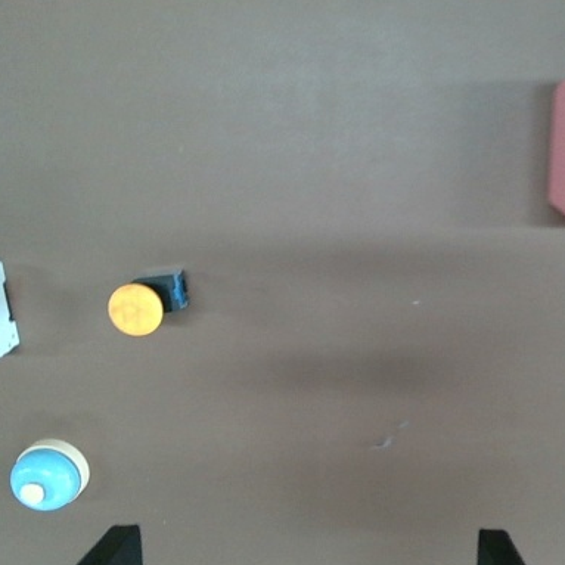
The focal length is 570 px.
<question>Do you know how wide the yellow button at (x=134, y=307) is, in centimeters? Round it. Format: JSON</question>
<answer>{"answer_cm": 4}</answer>
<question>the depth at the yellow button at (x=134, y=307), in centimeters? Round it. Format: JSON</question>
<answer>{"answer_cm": 42}</answer>
